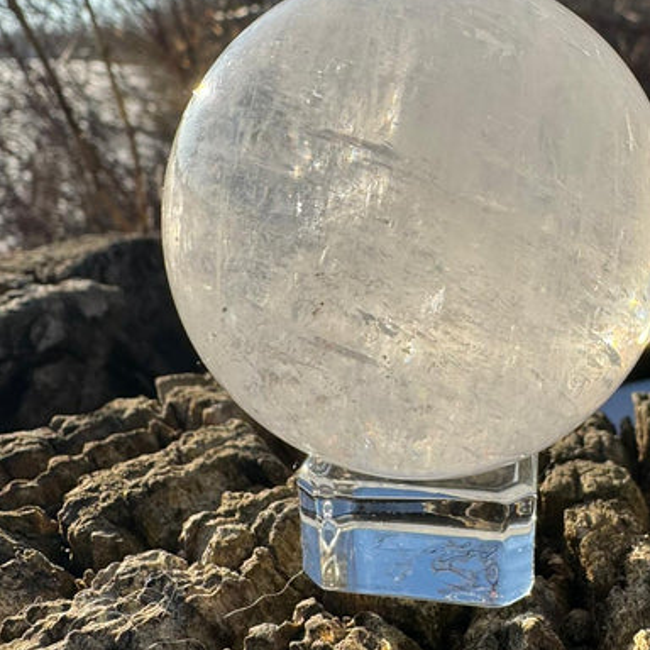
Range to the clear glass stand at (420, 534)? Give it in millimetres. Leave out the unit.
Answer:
139
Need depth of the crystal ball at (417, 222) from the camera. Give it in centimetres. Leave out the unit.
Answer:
11.2
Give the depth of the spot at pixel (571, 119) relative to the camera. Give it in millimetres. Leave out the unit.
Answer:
116
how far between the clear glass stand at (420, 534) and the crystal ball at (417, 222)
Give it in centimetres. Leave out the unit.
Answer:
4.6
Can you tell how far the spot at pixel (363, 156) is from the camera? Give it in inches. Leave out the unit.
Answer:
4.5
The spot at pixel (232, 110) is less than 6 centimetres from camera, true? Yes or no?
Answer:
No.
